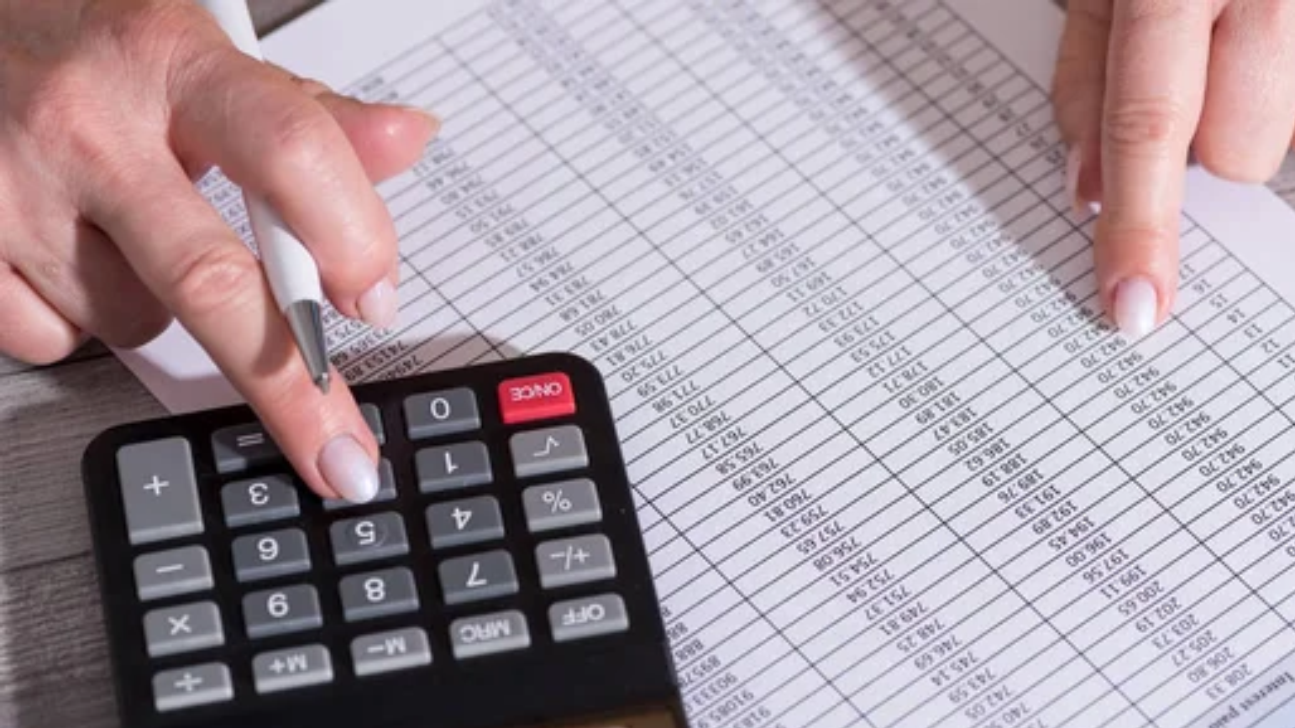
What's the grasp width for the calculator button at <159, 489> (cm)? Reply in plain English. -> Best guess: 1.4 centimetres.
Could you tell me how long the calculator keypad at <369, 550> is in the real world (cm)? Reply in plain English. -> Roughly 9.0 centimetres.
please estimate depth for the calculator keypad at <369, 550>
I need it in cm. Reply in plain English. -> 50.0 centimetres from the camera.
